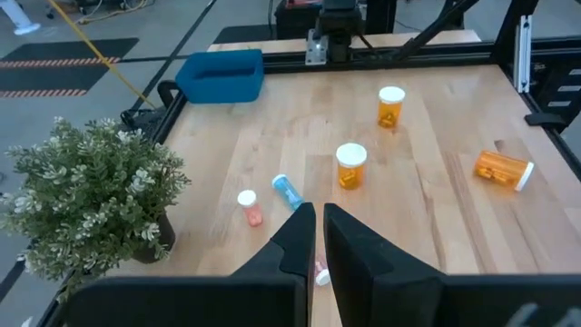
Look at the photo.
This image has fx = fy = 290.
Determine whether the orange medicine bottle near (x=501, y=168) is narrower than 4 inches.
Yep
